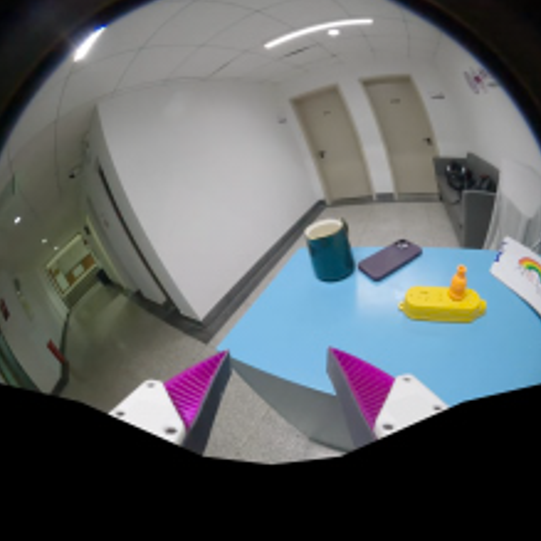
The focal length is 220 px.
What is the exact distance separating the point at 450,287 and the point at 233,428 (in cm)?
131.4

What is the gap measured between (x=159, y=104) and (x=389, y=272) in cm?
227.6

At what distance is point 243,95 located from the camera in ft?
7.212

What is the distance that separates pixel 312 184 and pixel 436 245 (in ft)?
8.162

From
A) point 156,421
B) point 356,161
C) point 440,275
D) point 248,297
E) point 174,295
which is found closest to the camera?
point 156,421

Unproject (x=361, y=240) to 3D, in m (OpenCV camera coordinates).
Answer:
(0.996, -0.323, 2.199)

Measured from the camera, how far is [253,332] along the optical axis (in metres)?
0.441

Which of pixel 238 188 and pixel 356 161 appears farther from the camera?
pixel 356 161

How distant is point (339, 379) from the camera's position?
0.383 feet

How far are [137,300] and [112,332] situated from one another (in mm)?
751

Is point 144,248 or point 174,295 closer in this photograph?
point 144,248

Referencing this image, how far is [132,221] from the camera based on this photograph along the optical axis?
1.553 metres

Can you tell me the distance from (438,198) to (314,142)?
225.7 centimetres

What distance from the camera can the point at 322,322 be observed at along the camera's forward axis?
0.394m

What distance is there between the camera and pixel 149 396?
0.260 feet

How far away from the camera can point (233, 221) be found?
7.324 feet

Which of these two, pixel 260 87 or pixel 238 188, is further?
pixel 260 87

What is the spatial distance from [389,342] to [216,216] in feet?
6.613

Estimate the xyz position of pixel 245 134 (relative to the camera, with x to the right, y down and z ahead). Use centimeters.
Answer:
(-31.1, -169.0, 229.8)

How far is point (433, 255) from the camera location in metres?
0.406

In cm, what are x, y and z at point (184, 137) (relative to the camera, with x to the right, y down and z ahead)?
(-83.8, -128.5, 167.0)

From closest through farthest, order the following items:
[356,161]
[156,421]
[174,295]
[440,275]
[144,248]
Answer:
[156,421], [440,275], [144,248], [174,295], [356,161]

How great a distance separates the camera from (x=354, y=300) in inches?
16.03
